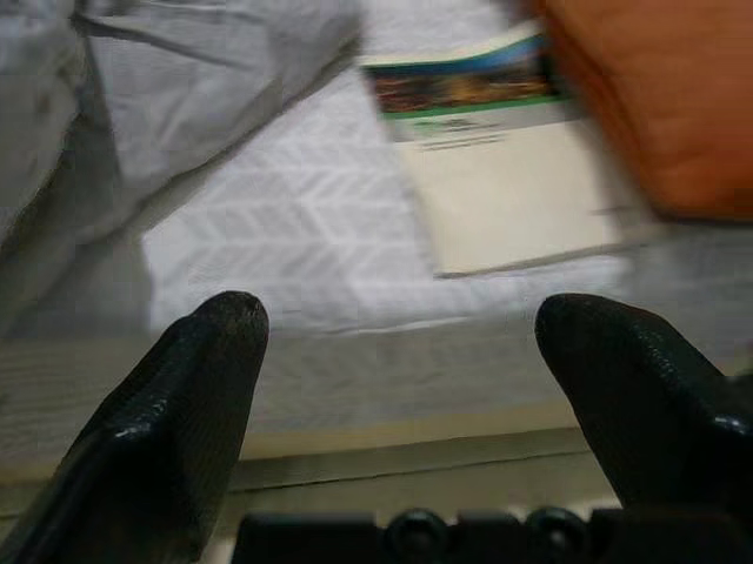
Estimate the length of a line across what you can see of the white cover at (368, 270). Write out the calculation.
Physical size: about 33.5 cm
Endpoints: (347, 70), (385, 422)
Size in the image = sqrt((385 - 347)^2 + (422 - 70)^2) = 354 px
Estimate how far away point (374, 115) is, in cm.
41.0
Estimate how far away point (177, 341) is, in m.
0.073
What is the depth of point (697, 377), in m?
0.064
